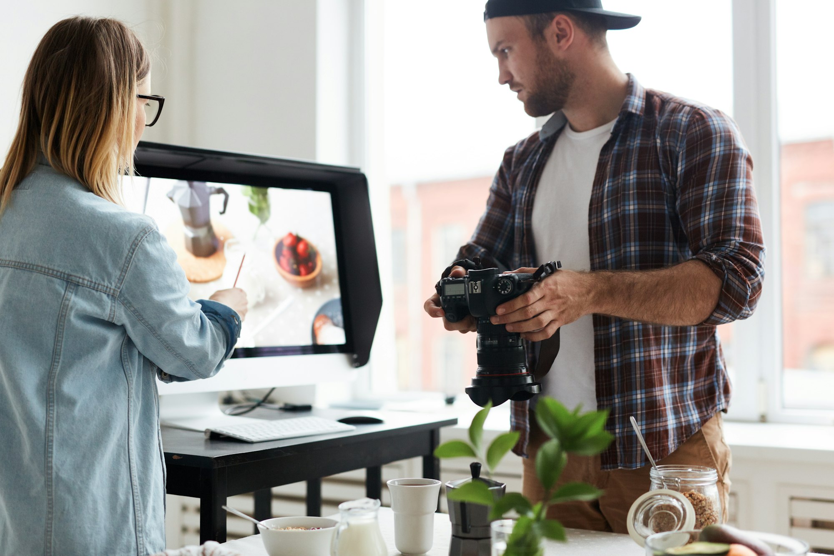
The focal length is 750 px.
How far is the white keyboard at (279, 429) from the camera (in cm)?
149.3
